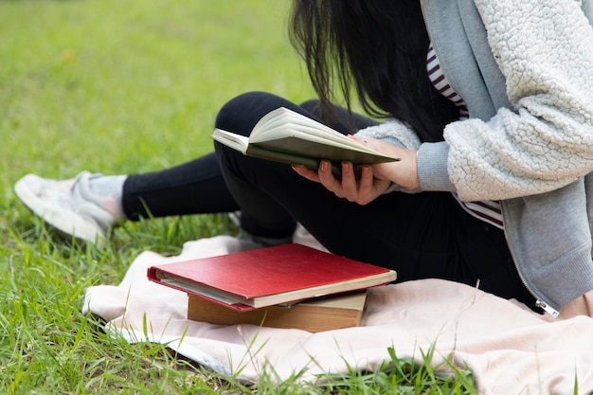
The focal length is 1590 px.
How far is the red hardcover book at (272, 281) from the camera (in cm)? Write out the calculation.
Endpoints: (148, 270), (396, 278)
Actual span ≈ 34.1 cm
Apparent span = √((396 - 148)² + (278 - 270)²) = 248 px
Distance = focal length × actual span / apparent span = 1590 × 34.1 / 248 = 218.6 cm
